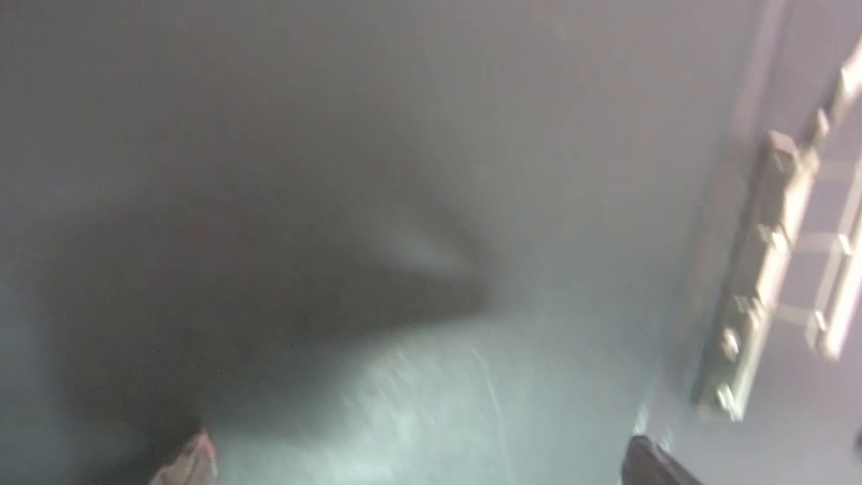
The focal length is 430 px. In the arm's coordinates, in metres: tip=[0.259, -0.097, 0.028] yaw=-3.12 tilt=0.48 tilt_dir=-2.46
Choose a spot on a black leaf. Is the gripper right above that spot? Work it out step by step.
Black leaf: pixel (283, 36)
Spot straight below the gripper: (383, 414)
Offset right in the image ≈ -0.021 m
Offset up in the image ≈ 0.085 m
Image right, in the arm's axes = (cos(yaw), sin(yaw)) = (cos(-3.12), sin(-3.12)) = (-1.000, -0.022)
Image up, in the arm's axes = (-sin(yaw), cos(yaw)) = (0.022, -1.000)
Move = offset right × image right + offset up × image up = -0.021 × (-1.000, -0.022) + 0.085 × (0.022, -1.000) = (0.023, -0.085) m
Goal = tip + move = (0.259, -0.097) + (0.023, -0.085) = (0.282, -0.182) m
Distance to move = √(0.023² + (-0.085)²) = 0.088 m
Lined up (within 0.02 m)? 0.088 ≥ 0.02, so no
